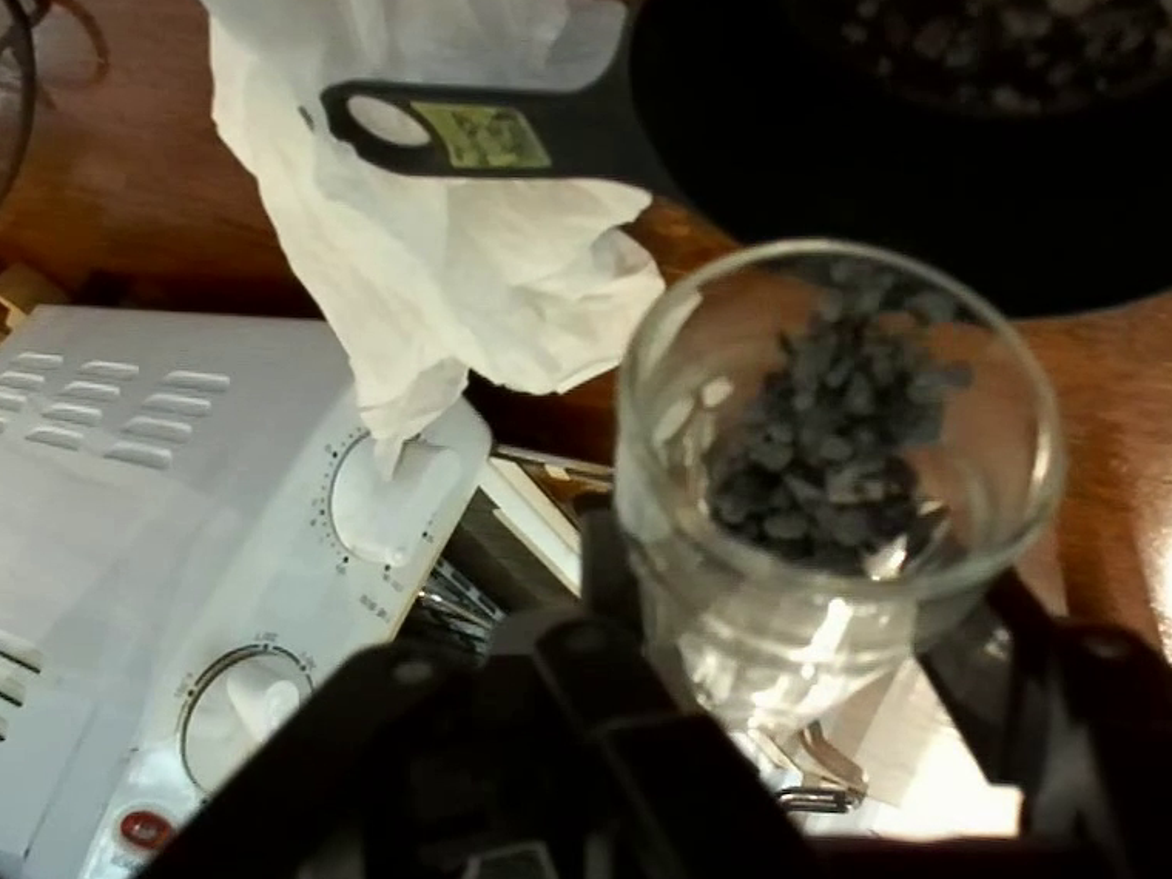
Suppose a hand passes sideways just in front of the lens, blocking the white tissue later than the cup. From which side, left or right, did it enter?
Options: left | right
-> right
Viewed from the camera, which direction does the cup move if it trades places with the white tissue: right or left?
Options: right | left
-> left
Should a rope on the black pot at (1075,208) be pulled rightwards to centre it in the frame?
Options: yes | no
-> no
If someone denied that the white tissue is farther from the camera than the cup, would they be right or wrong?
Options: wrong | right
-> wrong
